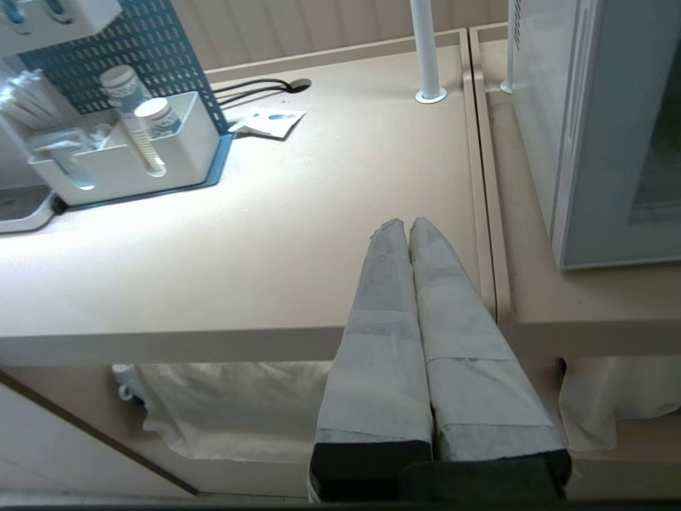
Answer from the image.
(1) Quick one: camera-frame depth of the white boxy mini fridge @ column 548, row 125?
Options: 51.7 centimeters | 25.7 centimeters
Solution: 51.7 centimeters
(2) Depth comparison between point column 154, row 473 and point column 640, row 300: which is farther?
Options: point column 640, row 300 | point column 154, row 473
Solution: point column 154, row 473
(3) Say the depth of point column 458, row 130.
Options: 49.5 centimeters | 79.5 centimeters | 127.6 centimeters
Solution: 79.5 centimeters
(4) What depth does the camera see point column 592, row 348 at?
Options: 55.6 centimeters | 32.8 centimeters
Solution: 55.6 centimeters
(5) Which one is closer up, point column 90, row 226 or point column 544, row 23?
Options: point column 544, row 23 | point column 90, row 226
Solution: point column 544, row 23
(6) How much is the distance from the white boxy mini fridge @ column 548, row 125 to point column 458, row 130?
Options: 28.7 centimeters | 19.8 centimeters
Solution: 28.7 centimeters
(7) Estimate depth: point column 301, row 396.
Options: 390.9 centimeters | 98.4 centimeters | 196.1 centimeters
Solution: 98.4 centimeters
